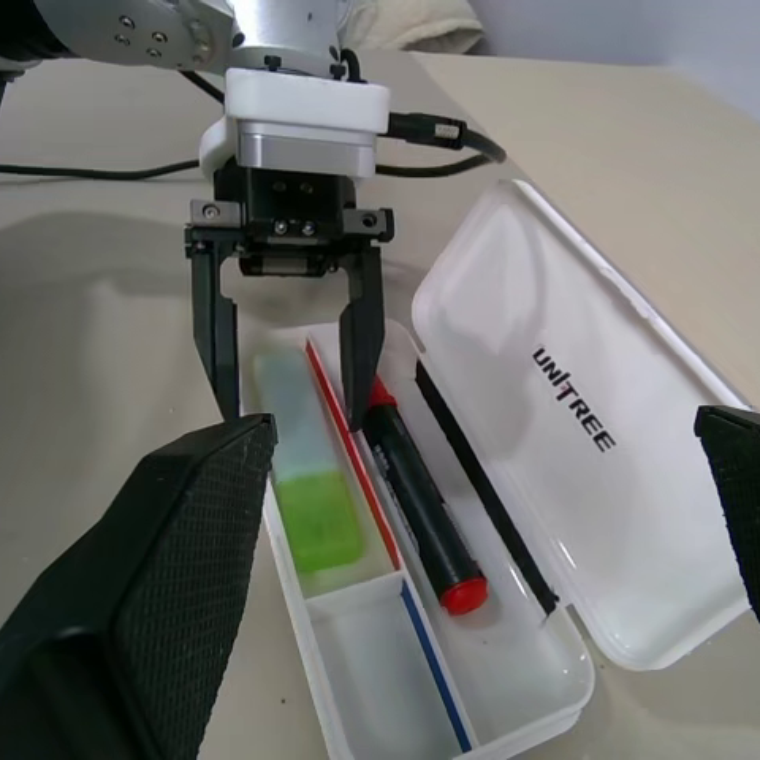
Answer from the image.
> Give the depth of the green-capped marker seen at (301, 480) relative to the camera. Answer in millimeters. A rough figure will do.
246 mm
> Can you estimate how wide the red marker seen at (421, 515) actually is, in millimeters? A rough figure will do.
17 mm
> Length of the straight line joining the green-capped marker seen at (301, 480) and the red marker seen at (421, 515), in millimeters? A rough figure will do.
49 mm
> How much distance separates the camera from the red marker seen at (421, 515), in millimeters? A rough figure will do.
242 mm
